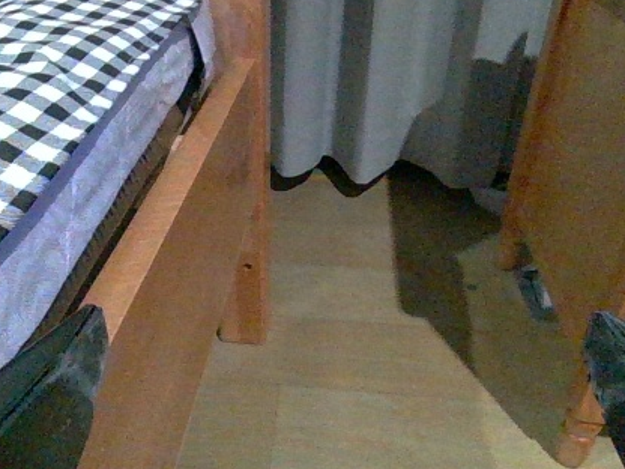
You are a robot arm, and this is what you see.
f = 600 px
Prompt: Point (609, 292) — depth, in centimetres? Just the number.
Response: 58.3

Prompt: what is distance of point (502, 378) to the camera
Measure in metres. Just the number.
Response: 0.774

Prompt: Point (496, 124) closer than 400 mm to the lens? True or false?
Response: False

